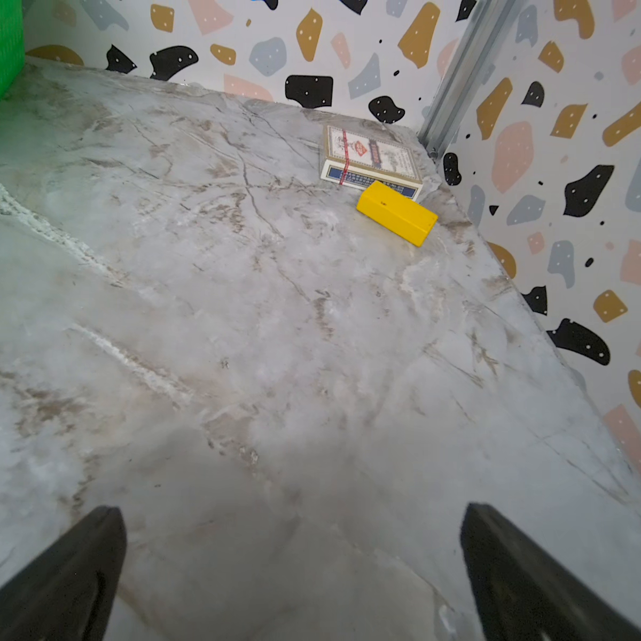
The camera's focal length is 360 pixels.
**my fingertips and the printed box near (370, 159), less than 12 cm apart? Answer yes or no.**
no

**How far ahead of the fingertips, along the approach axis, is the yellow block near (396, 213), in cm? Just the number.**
21.9

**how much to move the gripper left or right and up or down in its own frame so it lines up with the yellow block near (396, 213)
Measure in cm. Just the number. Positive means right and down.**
+7.5, -3.2

